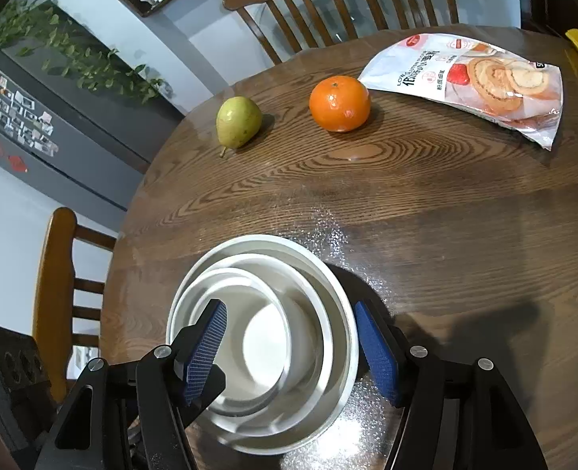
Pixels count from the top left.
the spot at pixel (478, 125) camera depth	6 in
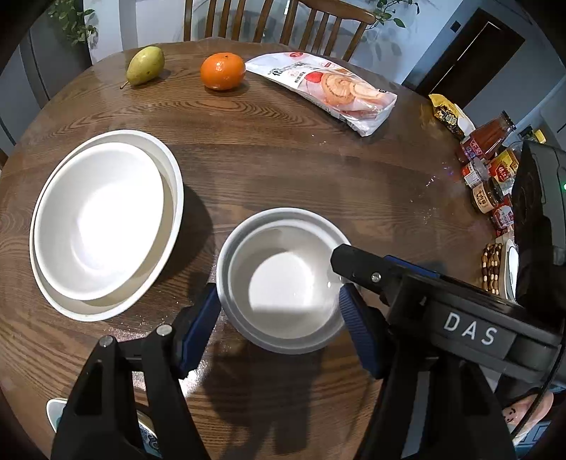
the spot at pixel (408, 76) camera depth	85 in
